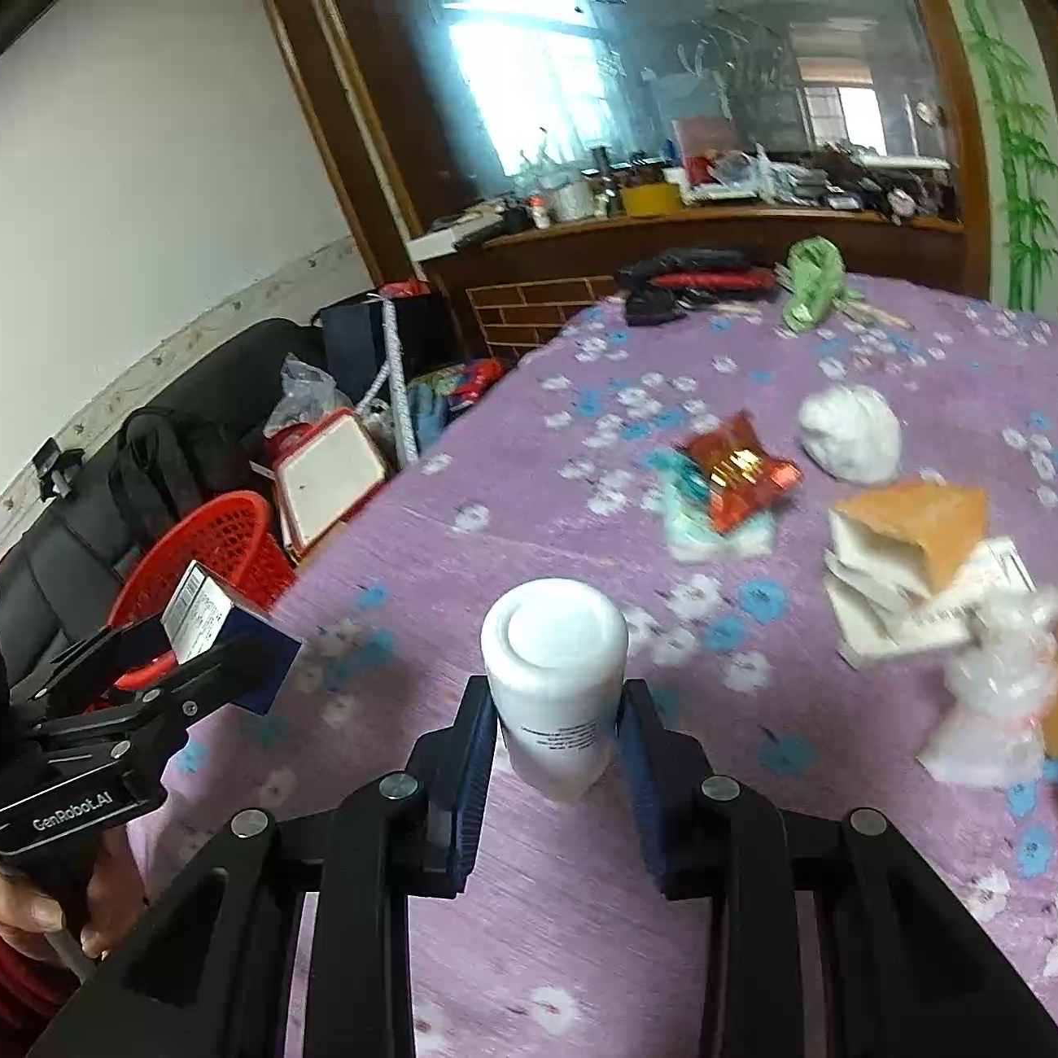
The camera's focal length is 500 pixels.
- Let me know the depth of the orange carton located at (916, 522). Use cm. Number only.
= 15.8
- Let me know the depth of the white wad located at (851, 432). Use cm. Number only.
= 23.6
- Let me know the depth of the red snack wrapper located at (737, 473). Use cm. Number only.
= 23.3
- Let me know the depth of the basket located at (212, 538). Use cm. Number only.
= 41.3
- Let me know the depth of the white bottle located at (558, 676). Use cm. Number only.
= 10.9
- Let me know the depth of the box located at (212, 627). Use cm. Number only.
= 14.4
